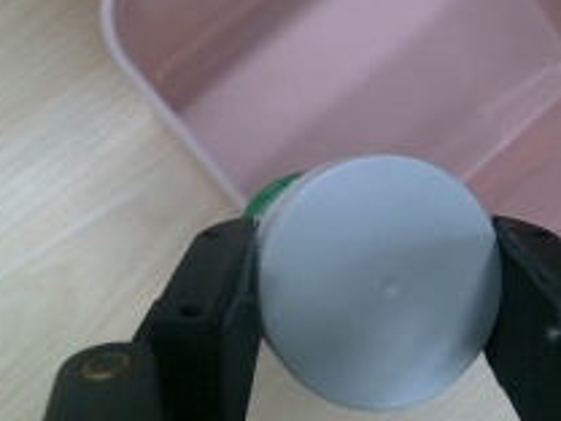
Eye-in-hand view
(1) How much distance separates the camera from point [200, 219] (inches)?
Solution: around 11.9 inches
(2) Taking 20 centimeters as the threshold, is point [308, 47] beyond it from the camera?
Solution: yes
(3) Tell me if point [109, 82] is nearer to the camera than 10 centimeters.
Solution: no
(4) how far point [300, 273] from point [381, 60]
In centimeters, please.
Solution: around 24.5 centimeters
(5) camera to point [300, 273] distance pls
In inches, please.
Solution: around 3.6 inches
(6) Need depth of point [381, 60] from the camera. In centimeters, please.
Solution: around 31.3 centimeters
